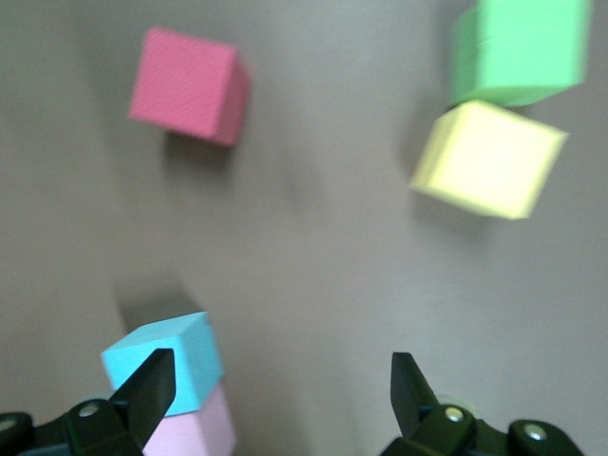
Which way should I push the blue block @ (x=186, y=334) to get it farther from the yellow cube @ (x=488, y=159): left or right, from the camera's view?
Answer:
left
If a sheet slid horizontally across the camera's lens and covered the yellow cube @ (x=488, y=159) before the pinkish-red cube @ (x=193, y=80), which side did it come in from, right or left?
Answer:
right
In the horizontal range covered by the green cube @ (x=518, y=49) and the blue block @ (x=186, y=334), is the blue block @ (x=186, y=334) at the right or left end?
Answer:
left
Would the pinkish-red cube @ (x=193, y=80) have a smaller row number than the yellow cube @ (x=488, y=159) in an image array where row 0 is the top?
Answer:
yes
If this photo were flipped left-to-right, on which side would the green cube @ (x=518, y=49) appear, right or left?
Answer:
left
